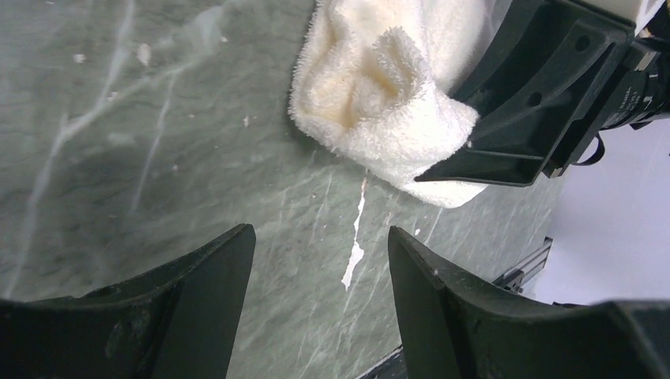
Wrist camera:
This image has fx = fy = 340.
Of the spot at (102, 258) and the spot at (416, 362), the one sitting further away is the spot at (102, 258).
Of the spot at (277, 141) and the spot at (70, 42), the more distant from the viewpoint is the spot at (277, 141).
In this image, the depth of the spot at (149, 59) is roughly 12.5 centimetres.
The distance between the lens and the spot at (396, 262) is 12.9 centimetres.
The photo places the spot at (449, 188) at a depth of 23.7 centimetres.
The distance of the spot at (149, 59) from the spot at (416, 362) is about 13.8 centimetres.
Taking depth into account, the spot at (102, 258) and the spot at (449, 188) are 20.3 centimetres apart.
